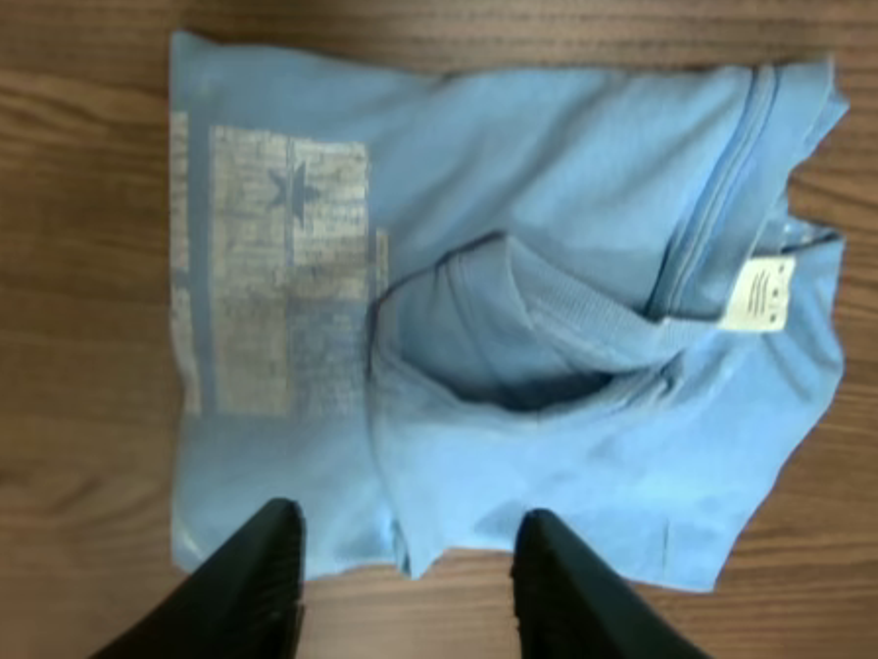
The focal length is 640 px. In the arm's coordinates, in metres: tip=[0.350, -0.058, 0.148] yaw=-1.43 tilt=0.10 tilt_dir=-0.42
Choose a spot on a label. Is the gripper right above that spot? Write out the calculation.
Label: at (761, 289)
Where the gripper would land: (390, 261)
Offset right in the image: about 0.127 m
Offset up in the image: about -0.005 m
Image right, in the arm's axes = (cos(yaw), sin(yaw)) = (cos(-1.43), sin(-1.43)) = (0.140, -0.990)
Image up, in the arm's axes = (-sin(yaw), cos(yaw)) = (0.990, 0.140)
Move = offset right * image right + offset up * image up = 0.127 * (0.140, -0.990) + (-0.005) * (0.990, 0.140) = (0.013, -0.126) m
Goal = tip + move = (0.350, -0.058) + (0.013, -0.126) = (0.363, -0.184) m
Length of the move = sqrt(0.013^2 + (-0.126)^2) = 0.127 m
Lined up (within 0.02 m)? 0.127 >= 0.02, so no
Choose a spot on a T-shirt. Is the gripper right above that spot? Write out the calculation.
T-shirt: at (504, 279)
Where the gripper would land: (390, 261)
Offset right in the image: about 0.036 m
Offset up in the image: about 0.000 m
Image right, in the arm's axes = (cos(yaw), sin(yaw)) = (cos(-1.43), sin(-1.43)) = (0.140, -0.990)
Image up, in the arm's axes = (-sin(yaw), cos(yaw)) = (0.990, 0.140)
Move = offset right * image right + offset up * image up = 0.036 * (0.140, -0.990) + 0.000 * (0.990, 0.140) = (0.005, -0.036) m
Goal = tip + move = (0.350, -0.058) + (0.005, -0.036) = (0.355, -0.094) m
Length of the move = sqrt(0.005^2 + (-0.036)^2) = 0.036 m
Lined up (within 0.02 m)? 0.036 >= 0.02, so no
